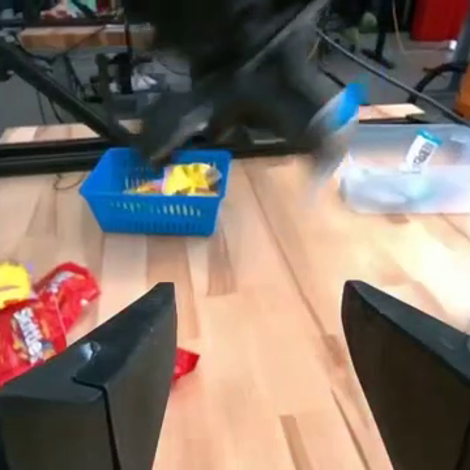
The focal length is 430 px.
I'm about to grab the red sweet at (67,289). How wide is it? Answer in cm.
Around 4.5 centimeters.
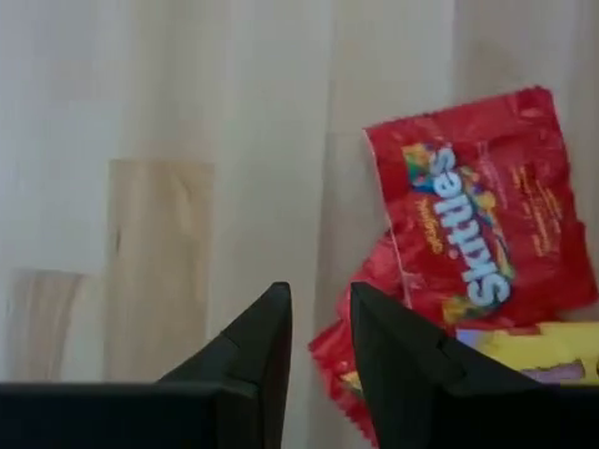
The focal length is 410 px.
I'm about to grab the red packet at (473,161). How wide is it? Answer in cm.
Around 6.7 centimeters.
